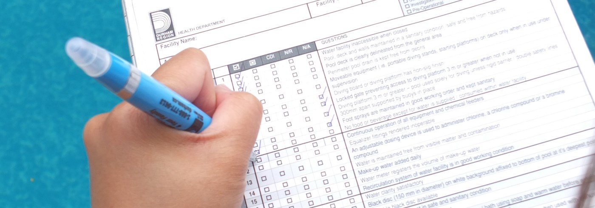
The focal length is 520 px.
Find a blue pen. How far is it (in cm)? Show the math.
Location: (136, 86)
Edges: (66, 43), (205, 127)
Apparent size = √((205 - 66)² + (127 - 43)²) = 162 px
Actual size ≈ 5.2 cm
Depth = focal length × actual size / apparent size = 520 × 5.2 / 162 = 16.7 cm
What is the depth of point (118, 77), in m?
0.158
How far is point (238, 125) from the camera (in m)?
0.200
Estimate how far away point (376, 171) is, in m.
0.242
